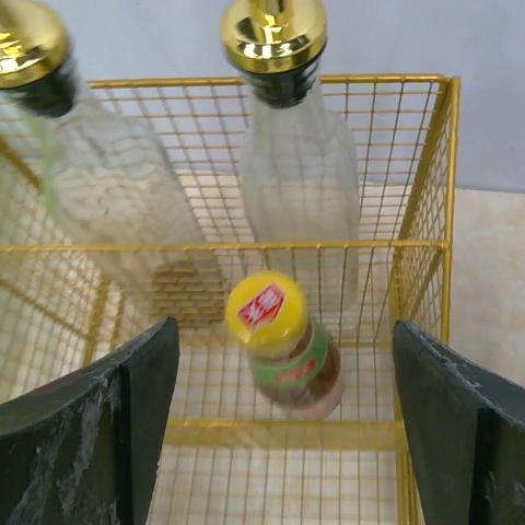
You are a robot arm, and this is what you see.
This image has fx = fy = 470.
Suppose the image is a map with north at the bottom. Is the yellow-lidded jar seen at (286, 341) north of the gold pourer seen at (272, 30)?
yes
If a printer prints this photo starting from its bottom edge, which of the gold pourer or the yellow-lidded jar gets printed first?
the yellow-lidded jar
